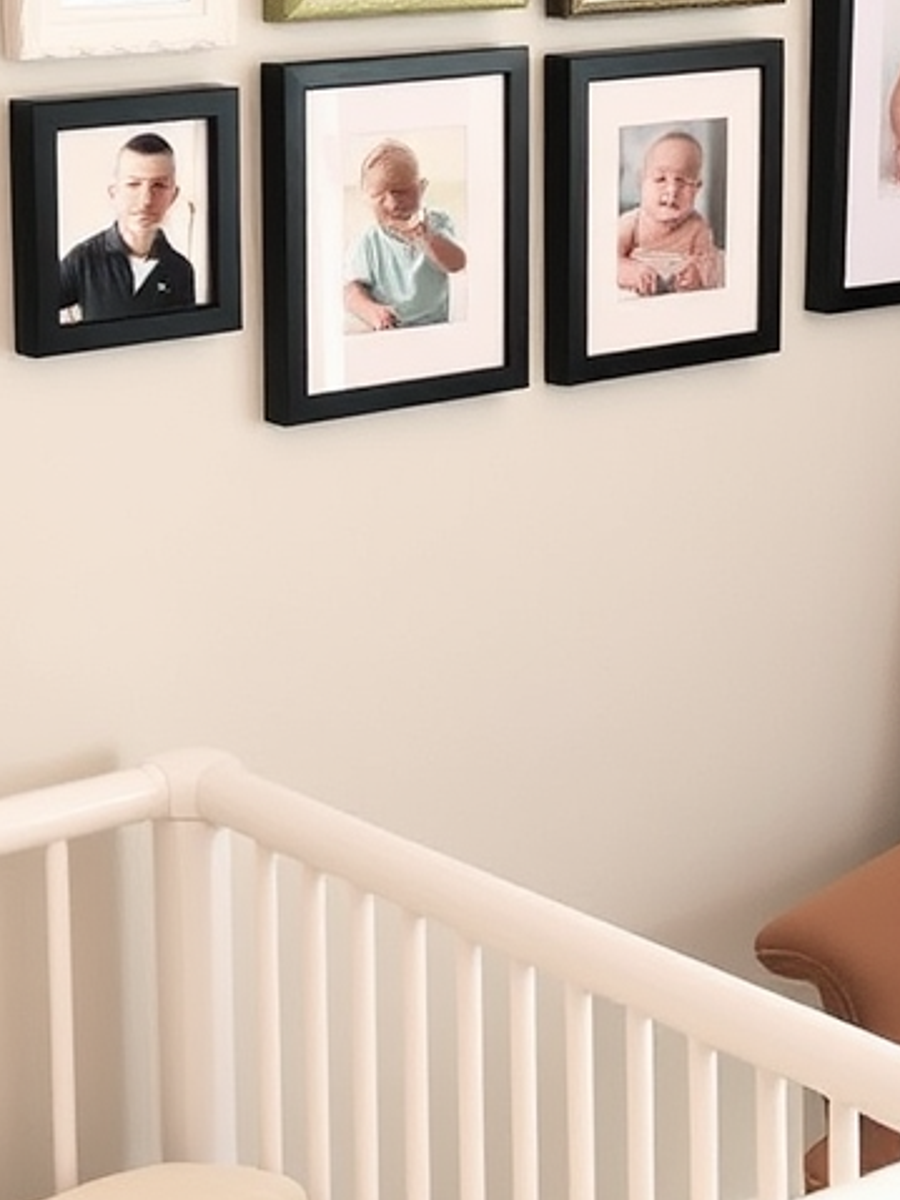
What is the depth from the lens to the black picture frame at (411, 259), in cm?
250.8
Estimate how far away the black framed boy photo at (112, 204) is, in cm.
235.9
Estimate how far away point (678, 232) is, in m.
2.686
